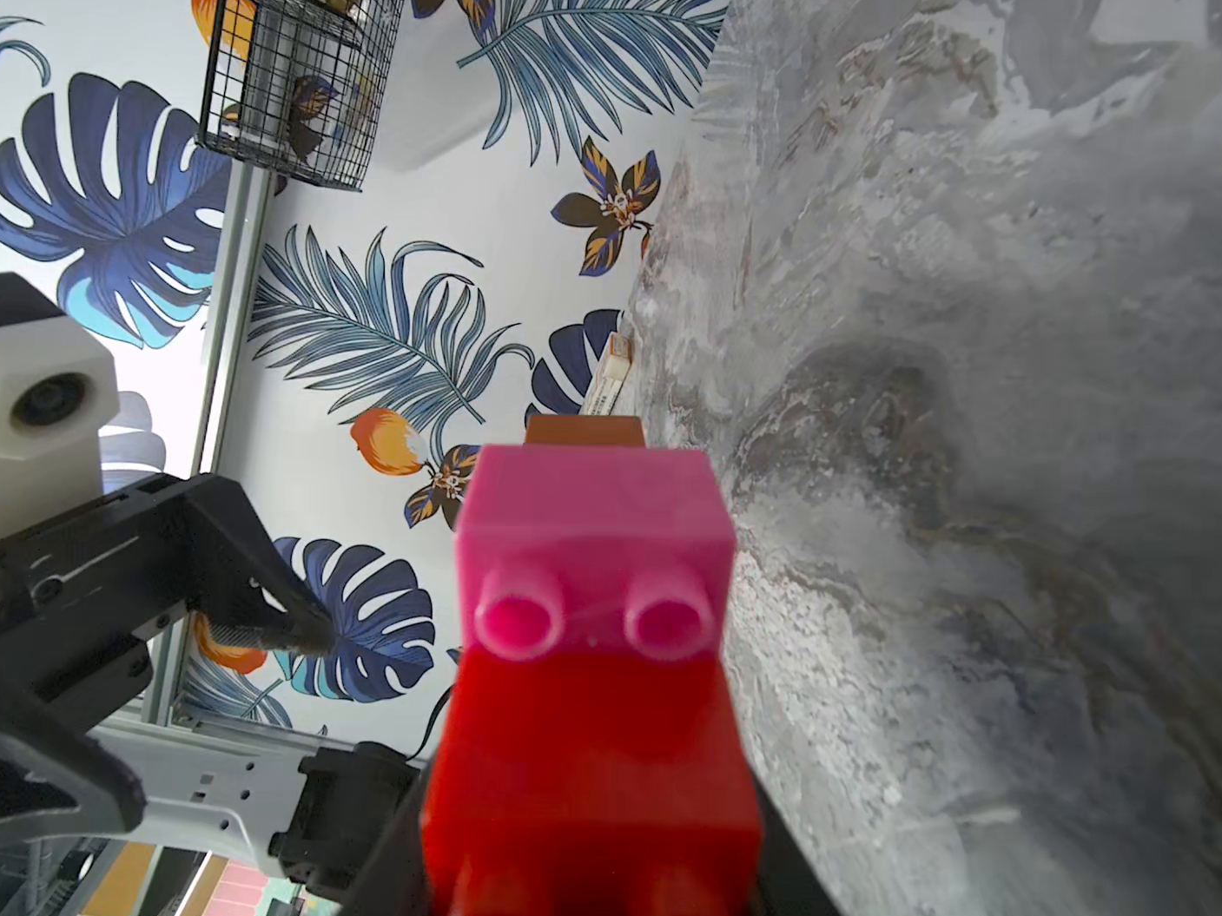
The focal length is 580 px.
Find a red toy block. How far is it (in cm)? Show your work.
Pixel: (591, 818)
Edges: (426, 795), (756, 795)
Size in the image = 756 - 426 = 330 px
True size: about 3.1 cm
Depth = focal length * true size / size in the image = 580 * 3.1 / 330 = 5.4 cm
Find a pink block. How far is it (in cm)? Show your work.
Pixel: (637, 568)
Edges: (456, 552), (734, 552)
Size in the image = 734 - 456 = 278 px
True size: about 2.9 cm
Depth = focal length * true size / size in the image = 580 * 2.9 / 278 = 6.1 cm
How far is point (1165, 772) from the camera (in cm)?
8.6
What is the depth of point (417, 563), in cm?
70.5
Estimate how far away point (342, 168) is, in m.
0.55
